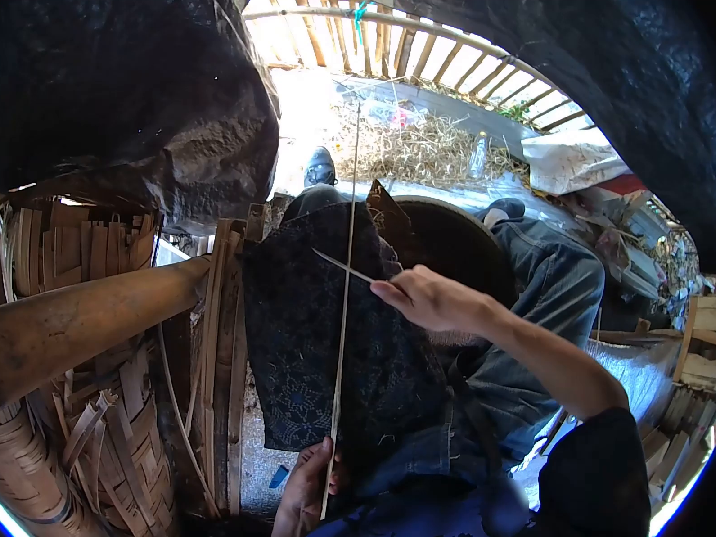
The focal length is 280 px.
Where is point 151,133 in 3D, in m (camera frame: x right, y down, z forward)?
(-0.362, -0.239, 0.344)

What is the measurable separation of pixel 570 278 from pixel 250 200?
753 mm

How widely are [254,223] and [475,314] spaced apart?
339 mm

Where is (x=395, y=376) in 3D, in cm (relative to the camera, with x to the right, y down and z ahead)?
(4.8, 13.3, 32.1)

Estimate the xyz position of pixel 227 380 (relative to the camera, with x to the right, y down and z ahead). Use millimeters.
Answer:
(-241, 214, 449)

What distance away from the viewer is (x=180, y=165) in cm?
55.5

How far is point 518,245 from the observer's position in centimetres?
58.3

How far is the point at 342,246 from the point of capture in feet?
1.170

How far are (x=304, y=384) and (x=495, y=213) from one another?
0.678 metres

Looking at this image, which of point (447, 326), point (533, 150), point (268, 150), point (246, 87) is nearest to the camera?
point (447, 326)

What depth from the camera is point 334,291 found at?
0.337 m

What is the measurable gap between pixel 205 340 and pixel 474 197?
931mm

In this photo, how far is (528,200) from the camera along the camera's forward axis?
944 millimetres

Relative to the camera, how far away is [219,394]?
0.449 metres

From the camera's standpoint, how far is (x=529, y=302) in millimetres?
434

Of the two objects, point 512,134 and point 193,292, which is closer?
point 193,292

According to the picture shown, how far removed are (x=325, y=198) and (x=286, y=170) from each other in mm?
663

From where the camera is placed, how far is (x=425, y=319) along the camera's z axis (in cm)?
31.2

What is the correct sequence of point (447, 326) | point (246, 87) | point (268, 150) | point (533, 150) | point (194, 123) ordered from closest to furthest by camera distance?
point (447, 326) → point (246, 87) → point (194, 123) → point (268, 150) → point (533, 150)

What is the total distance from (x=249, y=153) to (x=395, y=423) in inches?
22.72

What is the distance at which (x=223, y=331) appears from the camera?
0.435 metres

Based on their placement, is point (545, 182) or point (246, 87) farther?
point (545, 182)

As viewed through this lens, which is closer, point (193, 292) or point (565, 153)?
point (193, 292)
